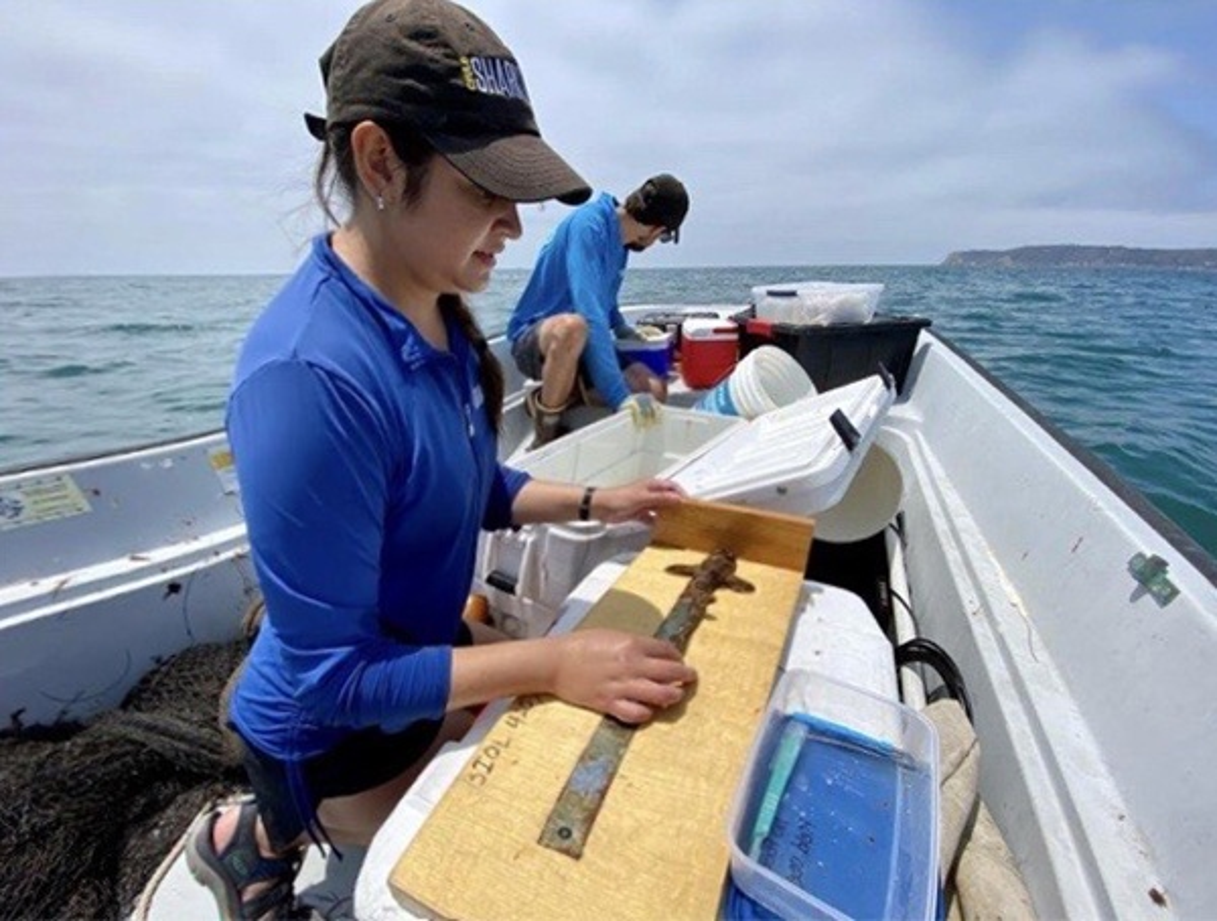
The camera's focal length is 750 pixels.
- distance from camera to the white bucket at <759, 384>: 210.1 cm
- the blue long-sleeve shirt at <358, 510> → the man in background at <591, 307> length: 163.4 cm
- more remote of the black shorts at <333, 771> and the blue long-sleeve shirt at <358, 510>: the black shorts
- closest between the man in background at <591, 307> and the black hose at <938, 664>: the black hose
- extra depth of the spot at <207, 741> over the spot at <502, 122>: 52.0 cm
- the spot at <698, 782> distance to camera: 76.6 cm
